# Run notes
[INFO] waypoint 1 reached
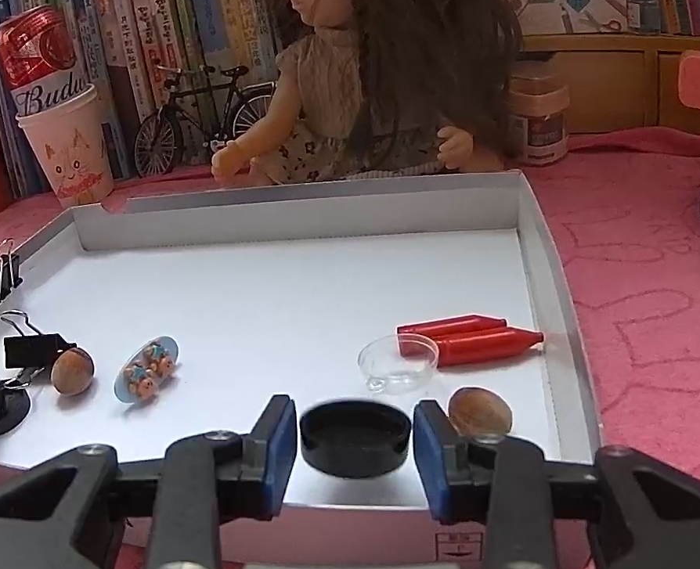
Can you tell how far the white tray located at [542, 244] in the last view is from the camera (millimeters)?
254

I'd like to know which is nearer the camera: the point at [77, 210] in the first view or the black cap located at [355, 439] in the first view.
black cap located at [355, 439] in the first view

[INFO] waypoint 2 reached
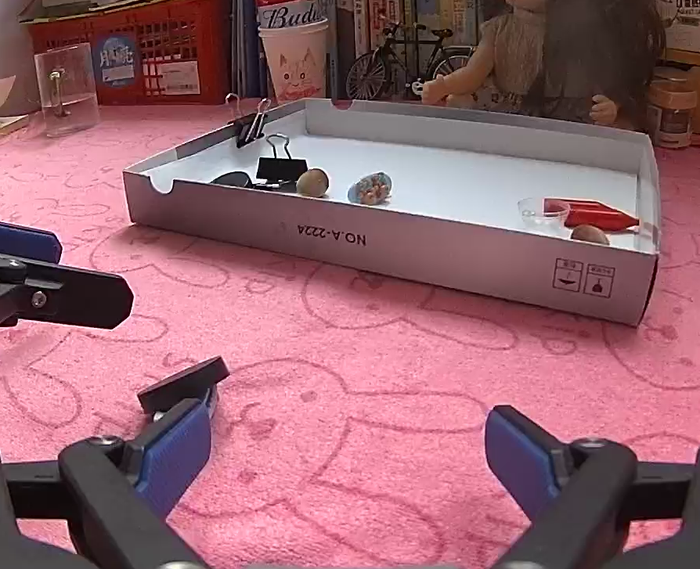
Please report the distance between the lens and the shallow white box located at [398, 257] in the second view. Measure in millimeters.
274

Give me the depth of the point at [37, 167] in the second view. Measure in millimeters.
499

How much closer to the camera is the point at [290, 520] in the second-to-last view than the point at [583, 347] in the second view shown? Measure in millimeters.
86

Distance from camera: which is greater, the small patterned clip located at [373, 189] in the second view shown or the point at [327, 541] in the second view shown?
small patterned clip located at [373, 189] in the second view shown

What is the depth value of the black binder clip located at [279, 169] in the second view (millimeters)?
386

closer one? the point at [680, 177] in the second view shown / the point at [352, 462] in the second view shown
point at [352, 462] in the second view shown

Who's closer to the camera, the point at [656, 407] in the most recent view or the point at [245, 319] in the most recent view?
point at [656, 407] in the most recent view

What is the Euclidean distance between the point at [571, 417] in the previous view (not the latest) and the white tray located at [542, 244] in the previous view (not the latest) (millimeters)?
102

